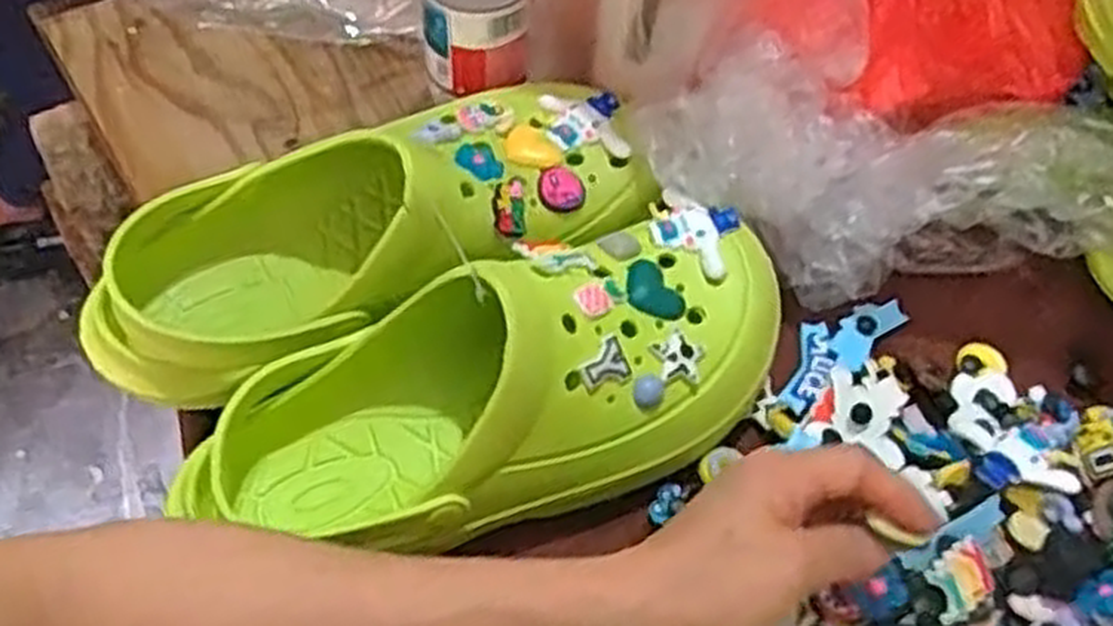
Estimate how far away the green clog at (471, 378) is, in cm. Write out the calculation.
Opposite edges: (165, 497), (780, 304)
True span ~ 28.3 cm
Span in pixels = sqrt((780 - 165)**2 + (497 - 304)**2) = 645 px
Focal length ~ 1020 px
Distance = focal length * true span / span in pixels = 1020 * 28.3 / 645 = 44.8 cm
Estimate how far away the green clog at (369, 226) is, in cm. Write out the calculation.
Opposite edges: (81, 348), (620, 111)
True span ~ 28.8 cm
Span in pixels = sqrt((620 - 81)**2 + (348 - 111)**2) = 589 px
Distance = focal length * true span / span in pixels = 1020 * 28.8 / 589 = 49.9 cm
